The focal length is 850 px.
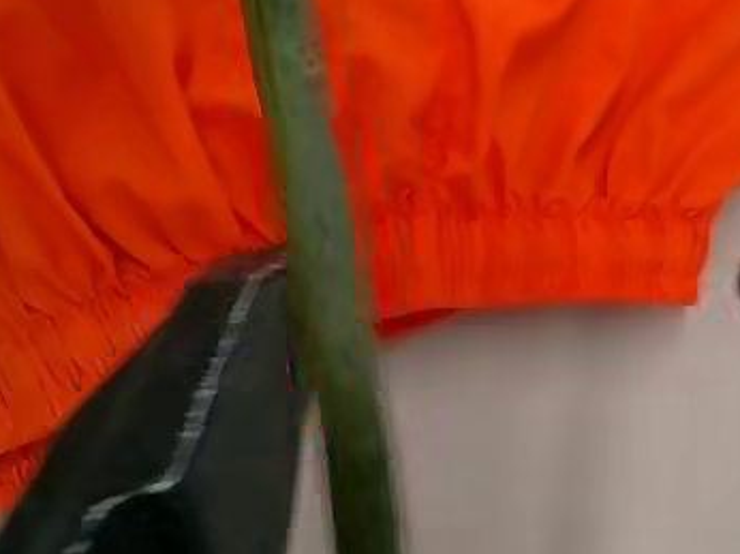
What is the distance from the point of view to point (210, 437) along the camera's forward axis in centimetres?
6.6

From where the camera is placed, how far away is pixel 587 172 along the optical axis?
7.23 inches

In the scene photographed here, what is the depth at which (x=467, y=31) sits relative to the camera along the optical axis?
174 millimetres

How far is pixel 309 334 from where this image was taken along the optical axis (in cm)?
8.8

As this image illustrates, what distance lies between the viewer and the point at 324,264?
0.088 m

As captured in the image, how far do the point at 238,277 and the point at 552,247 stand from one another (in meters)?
0.112

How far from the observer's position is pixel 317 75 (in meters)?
0.089

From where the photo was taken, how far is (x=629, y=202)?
0.184 metres

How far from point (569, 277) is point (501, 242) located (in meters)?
0.017

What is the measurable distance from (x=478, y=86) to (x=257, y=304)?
0.108 metres

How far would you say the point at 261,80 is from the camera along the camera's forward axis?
8.9 cm

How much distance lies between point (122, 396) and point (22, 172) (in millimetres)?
114

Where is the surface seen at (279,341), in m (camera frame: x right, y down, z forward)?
(-0.008, 0.006, 0.082)

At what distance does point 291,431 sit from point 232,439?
15mm

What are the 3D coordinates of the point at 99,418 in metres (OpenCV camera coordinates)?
(-0.020, 0.010, 0.067)

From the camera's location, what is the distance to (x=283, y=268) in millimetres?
83

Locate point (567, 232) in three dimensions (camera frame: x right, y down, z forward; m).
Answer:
(0.043, -0.010, 0.180)
